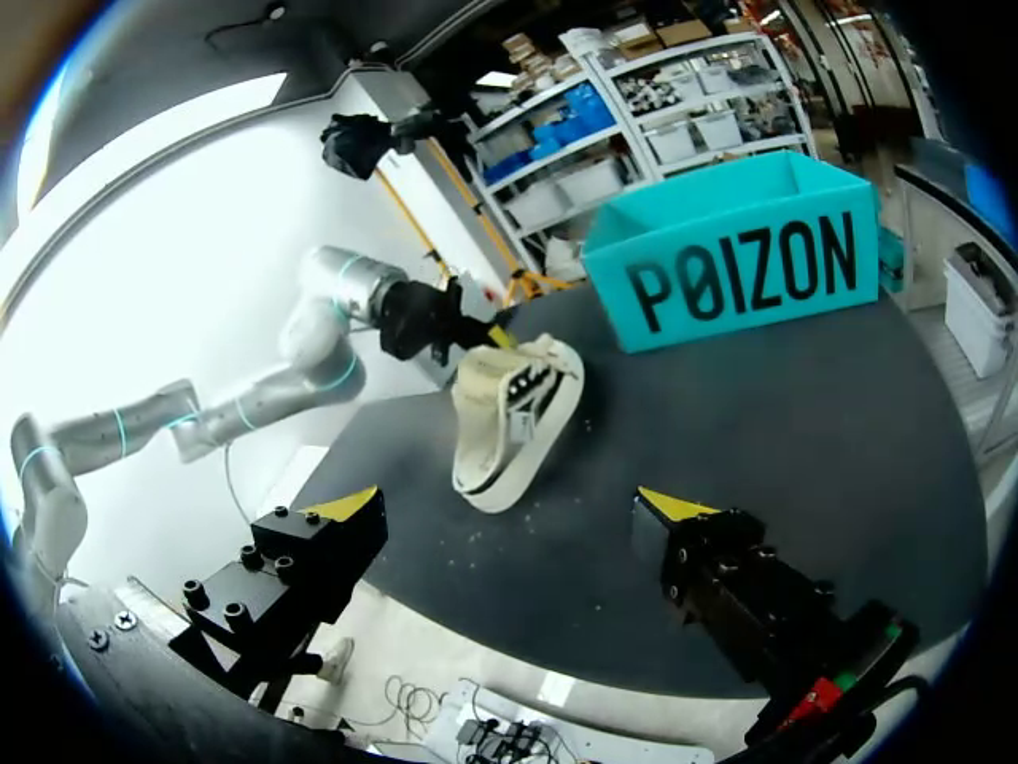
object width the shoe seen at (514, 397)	0.14 metres
